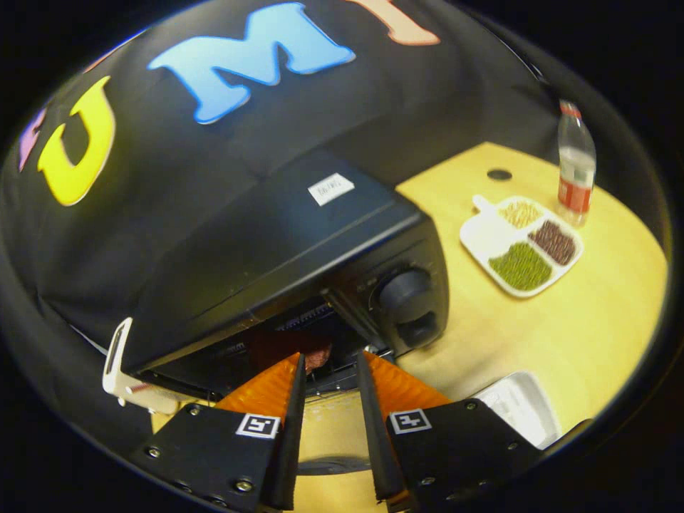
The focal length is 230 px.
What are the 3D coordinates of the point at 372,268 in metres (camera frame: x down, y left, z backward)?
(0.007, -0.016, -0.116)

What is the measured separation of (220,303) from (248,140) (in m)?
0.307

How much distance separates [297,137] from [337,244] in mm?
302

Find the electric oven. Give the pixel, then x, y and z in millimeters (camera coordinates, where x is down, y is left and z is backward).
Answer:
(294, 241), at (-10, 29, -136)

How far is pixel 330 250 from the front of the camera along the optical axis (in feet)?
0.381

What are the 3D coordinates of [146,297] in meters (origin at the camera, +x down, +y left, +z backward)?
(0.059, 0.250, -0.208)

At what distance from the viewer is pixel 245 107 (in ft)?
0.860

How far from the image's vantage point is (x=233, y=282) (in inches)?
5.36

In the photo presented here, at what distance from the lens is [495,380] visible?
0.163 meters

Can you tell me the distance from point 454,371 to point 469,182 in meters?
0.368

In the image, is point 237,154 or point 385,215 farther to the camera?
point 237,154

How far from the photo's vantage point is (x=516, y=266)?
22.4 centimetres

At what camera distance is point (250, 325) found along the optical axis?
0.119m

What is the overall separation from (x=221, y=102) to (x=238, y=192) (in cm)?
18.7

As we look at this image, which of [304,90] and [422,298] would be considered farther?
[304,90]

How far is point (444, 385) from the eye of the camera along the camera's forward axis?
189mm

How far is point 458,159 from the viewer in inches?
17.19

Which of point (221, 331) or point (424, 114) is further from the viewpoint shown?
point (424, 114)
